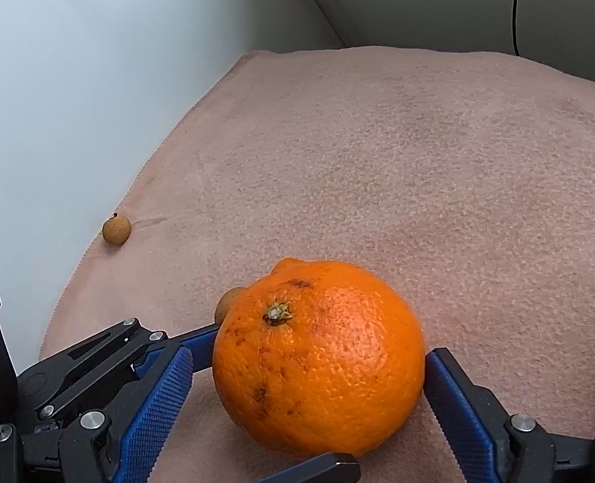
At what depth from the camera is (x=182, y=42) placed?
0.312 metres

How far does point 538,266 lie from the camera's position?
115 millimetres

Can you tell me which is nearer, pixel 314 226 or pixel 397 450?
pixel 397 450

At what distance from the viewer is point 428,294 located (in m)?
0.137

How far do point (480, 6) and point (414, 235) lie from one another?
0.283 meters

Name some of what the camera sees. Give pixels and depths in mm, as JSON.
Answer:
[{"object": "pinkish fleece blanket", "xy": [416, 156], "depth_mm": 173}]

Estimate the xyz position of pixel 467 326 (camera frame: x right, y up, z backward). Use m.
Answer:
(0.066, -0.033, -0.121)

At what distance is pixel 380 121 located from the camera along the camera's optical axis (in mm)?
201

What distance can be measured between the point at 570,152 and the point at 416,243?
0.304 feet

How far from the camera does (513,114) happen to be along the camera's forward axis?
151mm

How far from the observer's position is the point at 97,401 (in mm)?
116

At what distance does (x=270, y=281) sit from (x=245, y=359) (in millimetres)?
29

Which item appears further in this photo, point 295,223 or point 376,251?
point 295,223

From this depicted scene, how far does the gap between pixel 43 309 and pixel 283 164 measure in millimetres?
297

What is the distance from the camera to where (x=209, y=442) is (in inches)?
6.01

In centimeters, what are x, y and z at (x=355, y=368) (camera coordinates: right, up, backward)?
(1.6, -3.5, -9.1)

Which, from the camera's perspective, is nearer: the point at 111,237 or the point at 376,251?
the point at 376,251

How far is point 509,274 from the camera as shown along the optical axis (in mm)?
120
